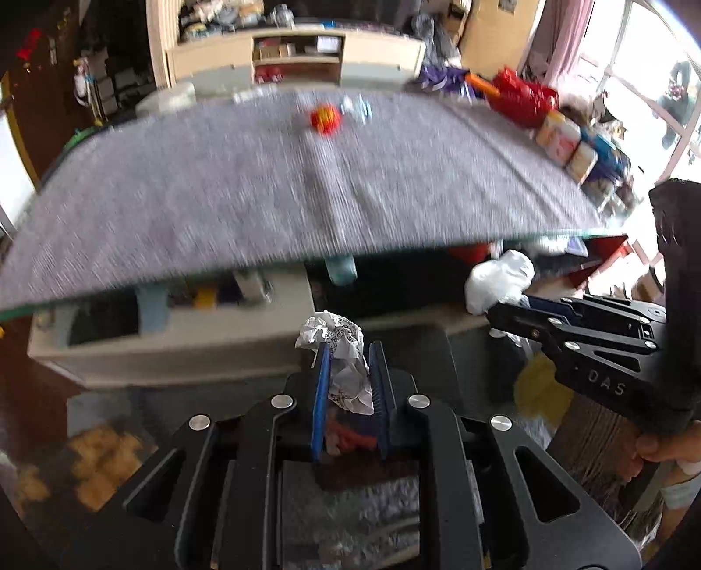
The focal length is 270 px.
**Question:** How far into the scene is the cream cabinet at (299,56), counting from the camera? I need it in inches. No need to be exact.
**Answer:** around 45 inches

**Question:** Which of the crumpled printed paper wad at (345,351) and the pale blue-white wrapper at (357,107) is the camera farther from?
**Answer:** the pale blue-white wrapper

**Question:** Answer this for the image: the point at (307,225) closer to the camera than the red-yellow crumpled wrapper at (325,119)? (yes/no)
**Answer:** yes

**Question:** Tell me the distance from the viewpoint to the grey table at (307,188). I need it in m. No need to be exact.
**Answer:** around 0.23 metres

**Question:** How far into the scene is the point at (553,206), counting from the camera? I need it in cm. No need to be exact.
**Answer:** around 30 centimetres

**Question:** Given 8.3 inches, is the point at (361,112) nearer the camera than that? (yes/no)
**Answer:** no

